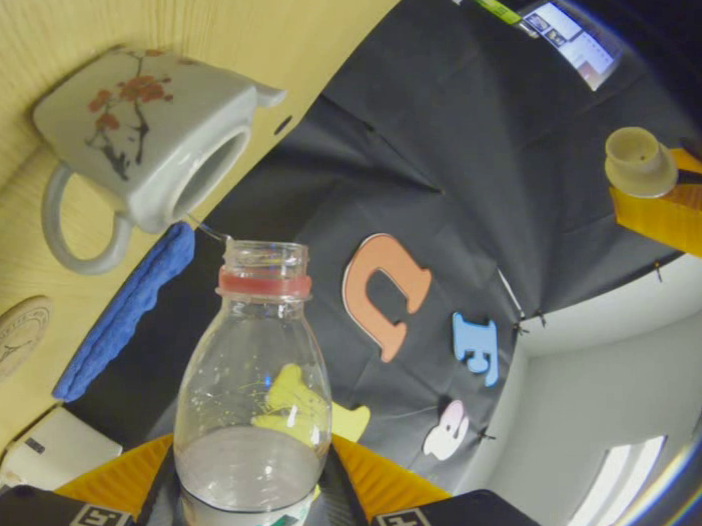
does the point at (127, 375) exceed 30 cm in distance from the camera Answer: Yes
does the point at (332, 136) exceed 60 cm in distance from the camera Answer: Yes
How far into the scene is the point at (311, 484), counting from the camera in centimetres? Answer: 9.5
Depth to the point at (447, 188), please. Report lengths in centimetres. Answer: 104.7
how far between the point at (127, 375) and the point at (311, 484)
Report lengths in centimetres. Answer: 57.6
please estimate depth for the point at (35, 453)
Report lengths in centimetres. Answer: 18.4
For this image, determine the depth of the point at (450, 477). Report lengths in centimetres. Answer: 95.1
